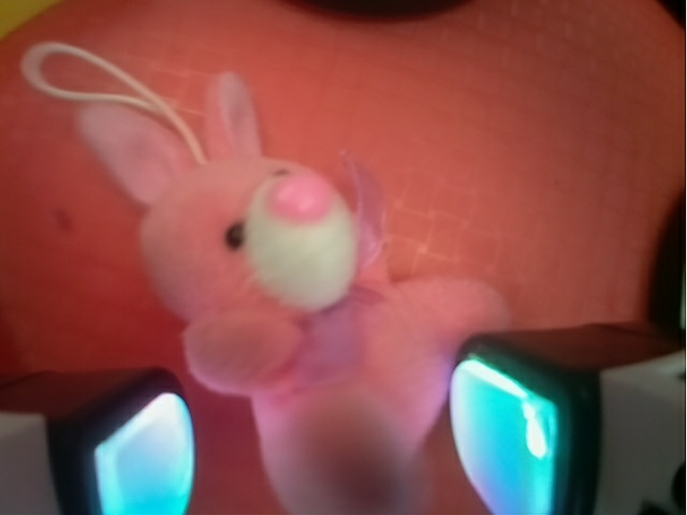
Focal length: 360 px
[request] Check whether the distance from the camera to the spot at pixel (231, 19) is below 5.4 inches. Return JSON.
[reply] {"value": true}
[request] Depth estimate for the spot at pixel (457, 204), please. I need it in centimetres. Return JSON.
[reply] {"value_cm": 8.7}
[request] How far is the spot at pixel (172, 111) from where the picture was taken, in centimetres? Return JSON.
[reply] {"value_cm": 8.3}
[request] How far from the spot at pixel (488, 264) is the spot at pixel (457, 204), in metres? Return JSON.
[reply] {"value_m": 0.017}
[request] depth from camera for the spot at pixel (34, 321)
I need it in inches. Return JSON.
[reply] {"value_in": 3.1}
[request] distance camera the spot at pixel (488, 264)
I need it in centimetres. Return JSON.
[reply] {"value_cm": 8.7}
